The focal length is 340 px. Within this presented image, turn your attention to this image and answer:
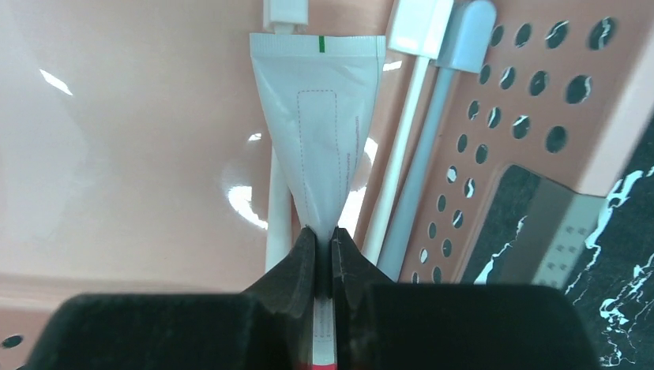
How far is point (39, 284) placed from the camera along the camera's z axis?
18.0 cm

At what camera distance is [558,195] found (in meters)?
0.099

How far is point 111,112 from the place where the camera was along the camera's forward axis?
15.1cm

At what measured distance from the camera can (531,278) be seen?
0.106 m

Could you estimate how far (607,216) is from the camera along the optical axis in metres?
0.200

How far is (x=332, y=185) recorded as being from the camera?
0.129 metres

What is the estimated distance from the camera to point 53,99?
0.482 ft

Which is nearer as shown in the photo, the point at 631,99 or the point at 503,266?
the point at 631,99

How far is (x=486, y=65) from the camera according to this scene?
137 mm

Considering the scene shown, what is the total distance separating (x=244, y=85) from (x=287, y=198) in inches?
2.24

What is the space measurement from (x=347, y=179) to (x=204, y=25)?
86mm

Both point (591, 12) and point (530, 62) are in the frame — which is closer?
point (591, 12)

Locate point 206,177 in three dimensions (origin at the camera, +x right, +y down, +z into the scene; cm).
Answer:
(-5.8, -0.3, 16.6)

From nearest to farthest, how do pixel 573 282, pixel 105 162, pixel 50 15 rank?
1. pixel 50 15
2. pixel 105 162
3. pixel 573 282

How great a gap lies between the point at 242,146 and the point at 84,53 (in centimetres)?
7.3

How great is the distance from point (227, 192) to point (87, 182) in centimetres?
6.5

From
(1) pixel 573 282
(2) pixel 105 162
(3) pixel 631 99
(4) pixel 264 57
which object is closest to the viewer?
(3) pixel 631 99

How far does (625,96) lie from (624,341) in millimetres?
251

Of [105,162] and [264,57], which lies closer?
[264,57]

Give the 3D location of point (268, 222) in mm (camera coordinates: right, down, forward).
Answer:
(-30, 20, 177)

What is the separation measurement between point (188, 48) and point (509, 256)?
5.84 inches

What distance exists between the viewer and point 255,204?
0.173m

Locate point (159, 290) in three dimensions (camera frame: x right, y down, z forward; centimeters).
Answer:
(-9.3, 5.9, 18.8)
